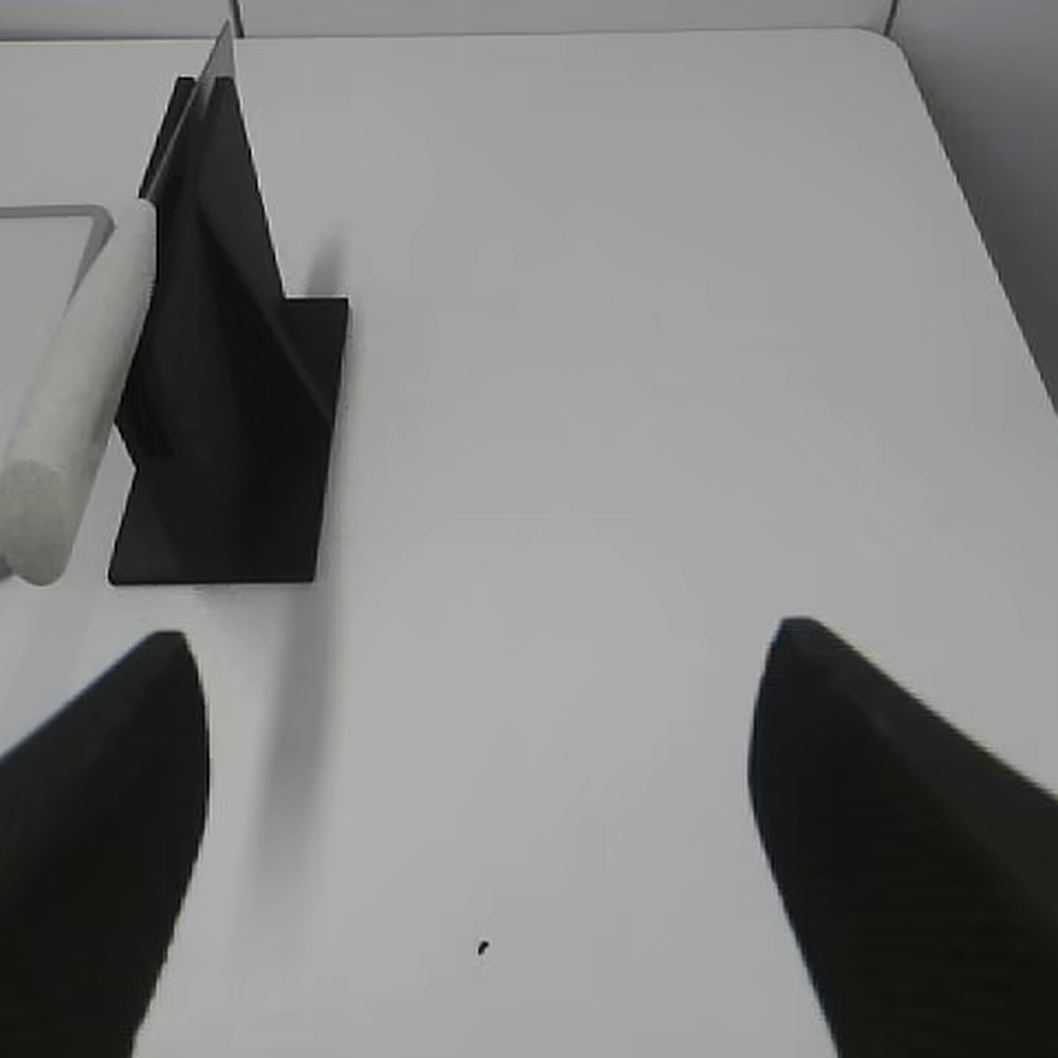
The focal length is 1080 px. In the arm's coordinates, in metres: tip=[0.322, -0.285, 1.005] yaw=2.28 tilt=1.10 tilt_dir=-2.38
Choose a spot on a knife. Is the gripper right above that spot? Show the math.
Knife: pixel (80, 422)
Going straight down, the gripper lands: below the picture
Gap right in the picture: about -0.105 m
Gap up in the picture: about 0.126 m
Picture right, in the arm's axes = (cos(yaw), sin(yaw)) = (cos(2.28), sin(2.28)) = (-0.651, 0.759)
Picture up, in the arm's axes = (-sin(yaw), cos(yaw)) = (-0.759, -0.651)
Move = gap right * picture right + gap up * picture up = -0.105 * (-0.651, 0.759) + 0.126 * (-0.759, -0.651) = (-0.027, -0.162) m
New position = tip + move = (0.322, -0.285) + (-0.027, -0.162) = (0.295, -0.447) m
Distance to move = sqrt((-0.027)^2 + (-0.162)^2) = 0.164 m
Lined up (within 0.02 m)? 0.164 >= 0.02, so no
